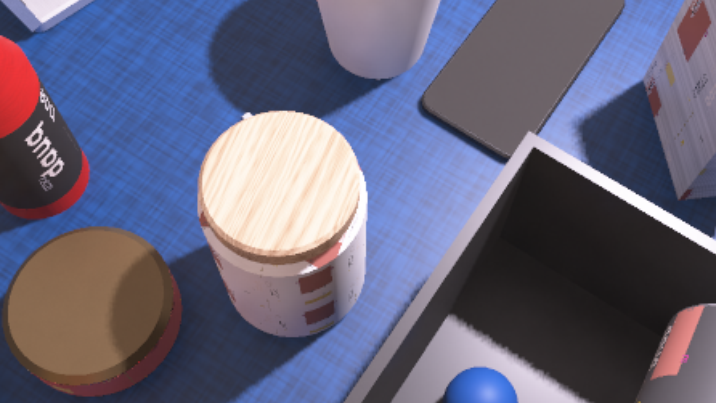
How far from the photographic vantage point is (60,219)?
1.773 ft

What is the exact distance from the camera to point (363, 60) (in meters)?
0.555

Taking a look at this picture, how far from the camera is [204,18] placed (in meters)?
0.597

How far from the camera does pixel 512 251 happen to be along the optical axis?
52.8cm

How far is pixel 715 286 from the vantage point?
1.398ft

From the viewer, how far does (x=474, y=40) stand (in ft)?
1.906

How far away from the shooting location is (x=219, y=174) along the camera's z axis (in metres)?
0.412

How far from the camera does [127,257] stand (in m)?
0.494
